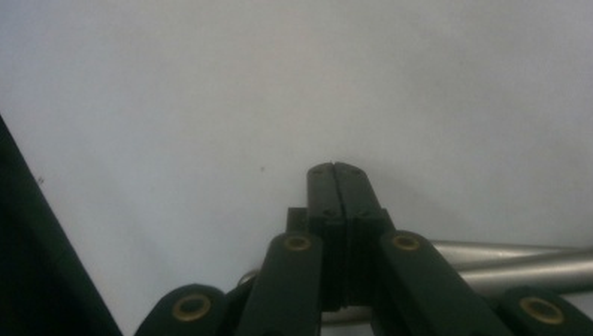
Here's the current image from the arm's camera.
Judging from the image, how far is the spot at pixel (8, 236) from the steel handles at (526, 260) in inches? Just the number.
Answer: 7.4
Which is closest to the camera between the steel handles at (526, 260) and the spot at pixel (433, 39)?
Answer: steel handles at (526, 260)
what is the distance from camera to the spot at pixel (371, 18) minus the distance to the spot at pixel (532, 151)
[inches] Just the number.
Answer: 0.8
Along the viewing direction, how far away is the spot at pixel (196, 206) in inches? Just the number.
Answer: 4.8
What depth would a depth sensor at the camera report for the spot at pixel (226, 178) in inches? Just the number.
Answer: 4.8
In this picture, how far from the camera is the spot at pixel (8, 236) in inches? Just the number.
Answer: 5.4
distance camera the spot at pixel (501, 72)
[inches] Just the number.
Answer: 4.3
